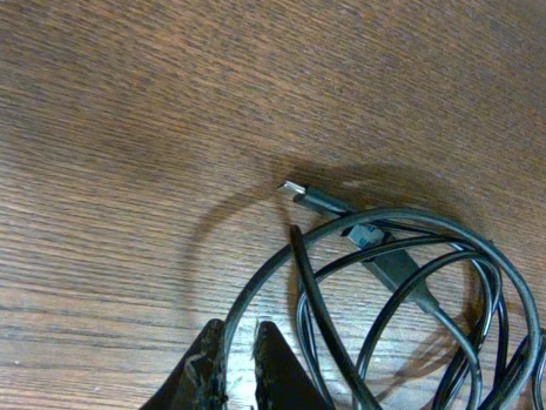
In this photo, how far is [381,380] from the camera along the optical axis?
0.556 feet

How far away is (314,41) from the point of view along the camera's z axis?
12.1 cm

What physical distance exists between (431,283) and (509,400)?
0.219 ft

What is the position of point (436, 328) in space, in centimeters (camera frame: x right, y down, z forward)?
(7.1, 5.4, 16.9)

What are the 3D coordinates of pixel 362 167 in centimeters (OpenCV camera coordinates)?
(3.2, -1.3, 13.8)

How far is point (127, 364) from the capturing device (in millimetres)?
133

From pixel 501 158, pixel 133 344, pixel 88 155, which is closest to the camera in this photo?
pixel 88 155

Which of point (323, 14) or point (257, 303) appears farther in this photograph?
point (257, 303)

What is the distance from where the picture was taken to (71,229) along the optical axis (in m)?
0.115

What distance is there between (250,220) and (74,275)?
0.198ft

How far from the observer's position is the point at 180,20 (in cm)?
10.8

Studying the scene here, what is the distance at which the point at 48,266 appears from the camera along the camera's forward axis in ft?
0.380

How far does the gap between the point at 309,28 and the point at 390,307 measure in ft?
0.343

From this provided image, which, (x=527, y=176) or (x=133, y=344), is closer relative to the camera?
(x=133, y=344)

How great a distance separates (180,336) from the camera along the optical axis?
13.6 cm

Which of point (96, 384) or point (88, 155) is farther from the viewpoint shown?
point (96, 384)

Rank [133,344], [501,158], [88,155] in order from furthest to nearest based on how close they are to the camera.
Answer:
[501,158], [133,344], [88,155]

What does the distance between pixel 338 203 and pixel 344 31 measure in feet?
0.187

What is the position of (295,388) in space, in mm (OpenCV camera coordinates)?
(4, 30, 63)

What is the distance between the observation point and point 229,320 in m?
0.133

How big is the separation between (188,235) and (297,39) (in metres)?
0.072

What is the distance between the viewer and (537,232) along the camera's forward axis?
172 millimetres

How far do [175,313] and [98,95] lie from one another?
76 millimetres
